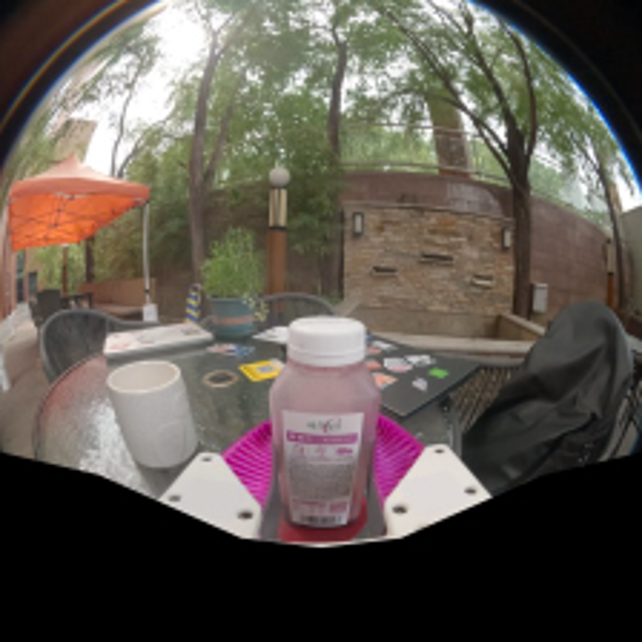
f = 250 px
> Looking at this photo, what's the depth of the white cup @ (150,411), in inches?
Depth: 7.2in.
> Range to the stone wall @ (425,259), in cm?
Somewhere near 305.2cm.
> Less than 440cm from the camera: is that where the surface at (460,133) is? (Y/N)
Y
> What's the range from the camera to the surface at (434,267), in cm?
Roughly 304.7cm from the viewpoint.
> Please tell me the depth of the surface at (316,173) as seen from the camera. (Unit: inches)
Roughly 110.5in from the viewpoint.
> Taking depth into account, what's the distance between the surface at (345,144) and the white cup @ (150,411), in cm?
It comes to 385.8cm.
